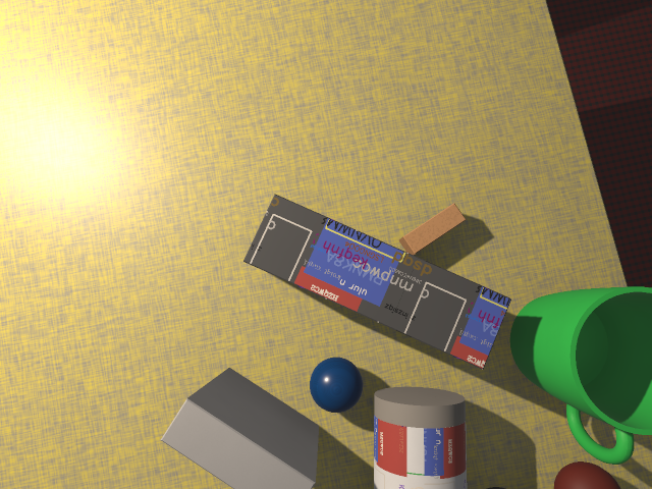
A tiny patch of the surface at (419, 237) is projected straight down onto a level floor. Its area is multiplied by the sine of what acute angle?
90°.
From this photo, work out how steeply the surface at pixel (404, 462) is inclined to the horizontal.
28°.
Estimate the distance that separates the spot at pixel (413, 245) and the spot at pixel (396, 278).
64mm.
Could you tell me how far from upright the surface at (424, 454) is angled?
85°.
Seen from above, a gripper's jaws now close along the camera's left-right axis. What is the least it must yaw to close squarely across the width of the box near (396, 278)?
64°.
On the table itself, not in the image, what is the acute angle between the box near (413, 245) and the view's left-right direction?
33°.
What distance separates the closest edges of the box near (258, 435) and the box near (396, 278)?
87mm.
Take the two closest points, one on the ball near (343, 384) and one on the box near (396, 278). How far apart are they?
38mm.
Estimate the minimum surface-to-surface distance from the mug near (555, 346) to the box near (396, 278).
32mm.
